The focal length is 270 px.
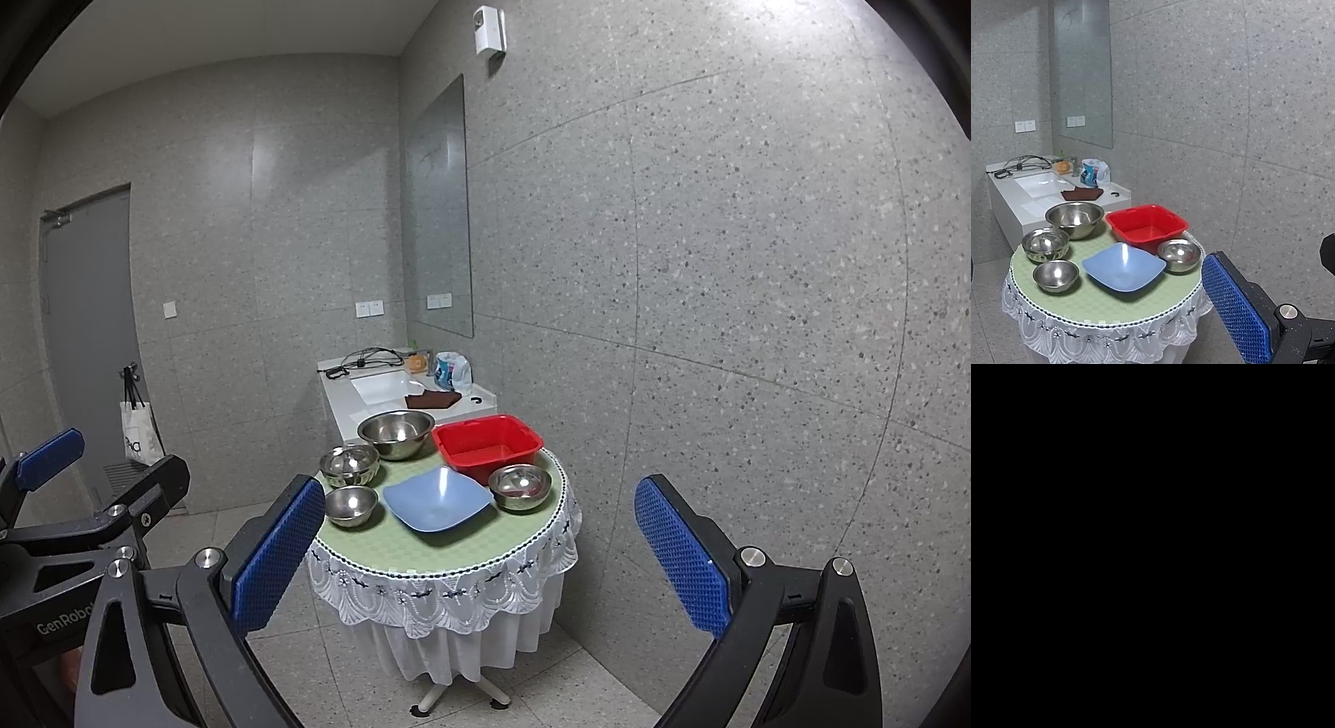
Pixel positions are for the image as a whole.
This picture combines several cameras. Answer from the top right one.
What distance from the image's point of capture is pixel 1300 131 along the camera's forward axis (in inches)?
29.35

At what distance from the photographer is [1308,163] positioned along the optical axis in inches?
29.34

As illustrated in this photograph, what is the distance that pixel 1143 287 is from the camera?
0.686 meters

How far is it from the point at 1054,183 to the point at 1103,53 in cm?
88.1

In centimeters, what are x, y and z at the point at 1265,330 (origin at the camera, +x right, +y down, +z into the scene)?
(4.1, 4.8, 7.7)

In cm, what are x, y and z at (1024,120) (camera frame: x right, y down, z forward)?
(-102.8, -50.3, 200.3)

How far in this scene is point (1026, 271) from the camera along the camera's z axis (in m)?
0.695

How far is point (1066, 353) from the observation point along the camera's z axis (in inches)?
22.28

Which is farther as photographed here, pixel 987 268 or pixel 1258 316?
pixel 987 268

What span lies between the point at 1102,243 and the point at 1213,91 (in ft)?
2.188

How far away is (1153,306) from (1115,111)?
1.095m

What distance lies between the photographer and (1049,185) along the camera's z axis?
1.656 meters

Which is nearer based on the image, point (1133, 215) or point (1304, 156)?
point (1304, 156)

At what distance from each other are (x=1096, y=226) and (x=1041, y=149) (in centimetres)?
144.6

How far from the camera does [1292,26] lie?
65.9 cm

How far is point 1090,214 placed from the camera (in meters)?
0.993

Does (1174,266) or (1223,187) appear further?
(1223,187)
